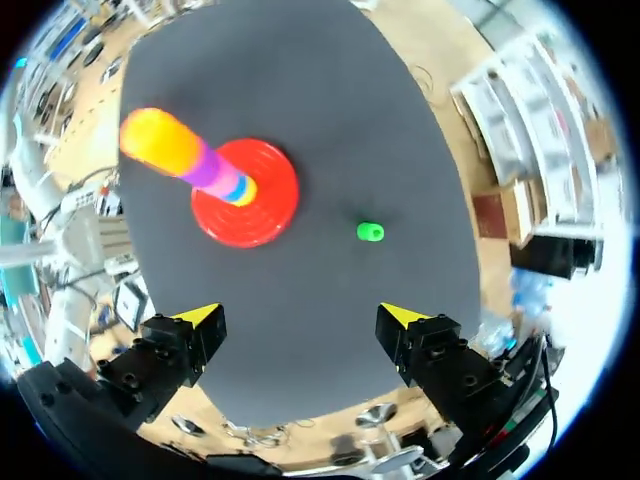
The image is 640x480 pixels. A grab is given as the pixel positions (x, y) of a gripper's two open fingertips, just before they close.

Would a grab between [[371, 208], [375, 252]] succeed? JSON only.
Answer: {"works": true}

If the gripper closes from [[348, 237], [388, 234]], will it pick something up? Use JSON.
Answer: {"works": true}

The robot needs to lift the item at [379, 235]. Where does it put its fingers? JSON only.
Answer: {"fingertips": [[366, 246], [370, 216]]}

